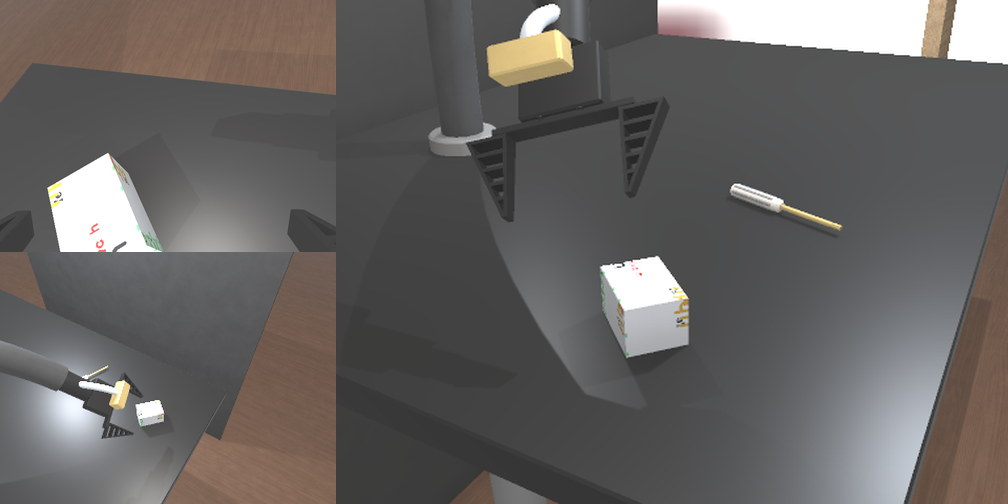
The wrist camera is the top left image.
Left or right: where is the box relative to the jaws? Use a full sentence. Aligning the TCP with the box requires a shift to the left.
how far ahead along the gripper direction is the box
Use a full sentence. In the gripper's forward direction, the gap from the tips to the box measures 0.055 meters.
